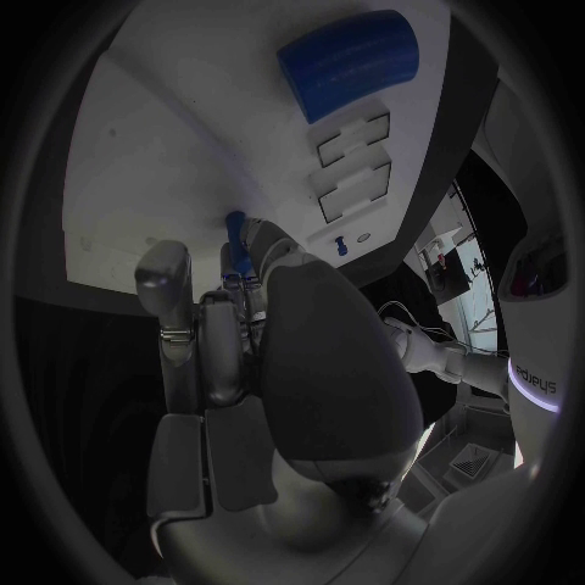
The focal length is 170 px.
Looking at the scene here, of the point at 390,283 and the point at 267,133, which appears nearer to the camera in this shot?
the point at 267,133

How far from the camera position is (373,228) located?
0.218m

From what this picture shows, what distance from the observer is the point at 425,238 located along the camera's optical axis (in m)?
1.196

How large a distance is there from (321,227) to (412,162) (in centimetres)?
12.3

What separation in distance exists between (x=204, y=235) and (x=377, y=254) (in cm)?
36.5

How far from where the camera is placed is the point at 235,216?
114mm

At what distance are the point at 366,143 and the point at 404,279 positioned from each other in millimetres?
1512

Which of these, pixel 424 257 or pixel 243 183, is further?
pixel 424 257

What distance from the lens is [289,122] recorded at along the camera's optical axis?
7.9 centimetres

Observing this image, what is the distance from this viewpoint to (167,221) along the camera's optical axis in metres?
0.094

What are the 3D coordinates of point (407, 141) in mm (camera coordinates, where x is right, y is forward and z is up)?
(107, 100, 108)

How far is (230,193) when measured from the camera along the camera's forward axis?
9.9cm

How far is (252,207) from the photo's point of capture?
118 mm

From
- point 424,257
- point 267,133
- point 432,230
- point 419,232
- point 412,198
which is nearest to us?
point 267,133

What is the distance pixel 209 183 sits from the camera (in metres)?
0.086

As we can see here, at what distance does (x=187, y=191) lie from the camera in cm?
8.4

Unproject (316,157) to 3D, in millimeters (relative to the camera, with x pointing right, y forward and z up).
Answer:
(21, 107, 81)

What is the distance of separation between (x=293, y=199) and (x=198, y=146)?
0.299ft

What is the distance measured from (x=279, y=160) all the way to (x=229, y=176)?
0.122ft

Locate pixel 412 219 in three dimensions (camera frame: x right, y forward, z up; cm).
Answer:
(23.1, 24.3, 10.8)

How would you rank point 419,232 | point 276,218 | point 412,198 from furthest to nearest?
point 419,232
point 412,198
point 276,218

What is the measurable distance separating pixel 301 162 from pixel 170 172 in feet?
0.292

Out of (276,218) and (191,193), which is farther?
(276,218)
